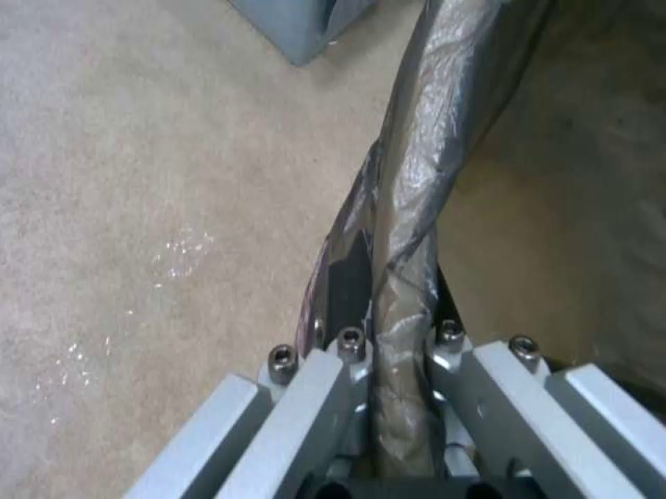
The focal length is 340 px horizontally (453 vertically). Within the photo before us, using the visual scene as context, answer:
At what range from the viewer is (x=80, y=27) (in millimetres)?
552

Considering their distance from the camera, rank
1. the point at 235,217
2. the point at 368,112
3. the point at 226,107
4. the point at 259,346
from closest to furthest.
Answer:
the point at 259,346 → the point at 235,217 → the point at 226,107 → the point at 368,112

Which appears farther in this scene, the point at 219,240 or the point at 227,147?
the point at 227,147

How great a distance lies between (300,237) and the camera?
21.80 inches

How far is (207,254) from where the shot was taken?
48.3 cm

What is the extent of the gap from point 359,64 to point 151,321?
0.584 meters

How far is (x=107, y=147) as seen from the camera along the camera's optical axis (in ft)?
1.613

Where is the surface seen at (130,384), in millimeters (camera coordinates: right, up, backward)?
(-236, -114, -393)

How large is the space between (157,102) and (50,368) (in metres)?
0.333

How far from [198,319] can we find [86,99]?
316 millimetres

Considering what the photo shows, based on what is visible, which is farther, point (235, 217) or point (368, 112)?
point (368, 112)

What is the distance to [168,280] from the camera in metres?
0.451

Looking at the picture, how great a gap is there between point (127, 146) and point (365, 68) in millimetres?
499

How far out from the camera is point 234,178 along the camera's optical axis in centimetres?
55.2

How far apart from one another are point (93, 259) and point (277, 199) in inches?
10.34

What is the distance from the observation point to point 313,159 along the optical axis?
62.5 cm

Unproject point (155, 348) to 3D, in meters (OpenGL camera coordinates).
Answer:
(-0.219, -0.087, -0.416)

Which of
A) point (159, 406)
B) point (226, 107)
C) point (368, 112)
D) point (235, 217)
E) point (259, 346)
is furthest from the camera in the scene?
point (368, 112)

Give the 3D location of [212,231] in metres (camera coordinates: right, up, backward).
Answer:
(-0.178, 0.025, -0.501)

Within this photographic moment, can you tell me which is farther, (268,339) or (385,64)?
(385,64)

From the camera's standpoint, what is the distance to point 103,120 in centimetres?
50.6

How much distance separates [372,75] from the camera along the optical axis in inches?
30.14

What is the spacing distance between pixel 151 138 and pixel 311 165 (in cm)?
26.0
